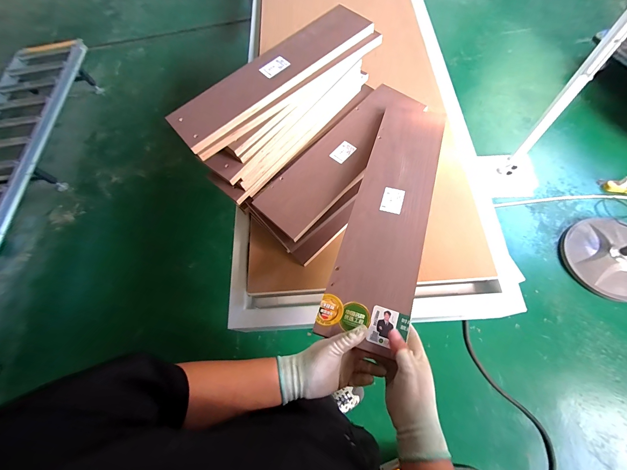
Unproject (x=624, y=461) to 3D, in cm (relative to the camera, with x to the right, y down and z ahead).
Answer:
(132.3, 96.4, 118.6)

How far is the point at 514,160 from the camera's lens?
62.53 inches

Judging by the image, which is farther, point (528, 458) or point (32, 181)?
point (32, 181)

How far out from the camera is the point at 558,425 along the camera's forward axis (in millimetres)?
1244

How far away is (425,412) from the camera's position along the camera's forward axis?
0.36 metres

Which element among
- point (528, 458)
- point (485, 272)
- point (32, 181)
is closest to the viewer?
point (485, 272)

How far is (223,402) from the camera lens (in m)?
0.39

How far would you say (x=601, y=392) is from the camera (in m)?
1.28

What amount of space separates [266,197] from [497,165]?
5.209 ft

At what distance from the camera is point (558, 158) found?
5.683ft

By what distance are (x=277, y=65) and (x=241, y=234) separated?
0.43 m

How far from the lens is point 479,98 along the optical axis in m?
2.15

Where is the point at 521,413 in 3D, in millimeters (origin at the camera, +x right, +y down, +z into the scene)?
(920, 791, 1236)

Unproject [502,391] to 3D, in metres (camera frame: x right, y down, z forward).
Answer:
(0.861, 0.712, 1.269)

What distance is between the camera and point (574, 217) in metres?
1.62

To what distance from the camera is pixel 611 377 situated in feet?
4.25

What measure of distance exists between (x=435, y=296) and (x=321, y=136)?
0.51m

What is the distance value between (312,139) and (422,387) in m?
0.62

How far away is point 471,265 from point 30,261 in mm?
2361

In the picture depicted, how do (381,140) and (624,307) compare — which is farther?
(624,307)

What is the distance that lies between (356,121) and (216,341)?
1.32 m

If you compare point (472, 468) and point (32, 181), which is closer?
point (472, 468)

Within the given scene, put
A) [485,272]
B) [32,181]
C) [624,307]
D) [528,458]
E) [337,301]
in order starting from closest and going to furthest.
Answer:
[337,301] < [485,272] < [528,458] < [624,307] < [32,181]
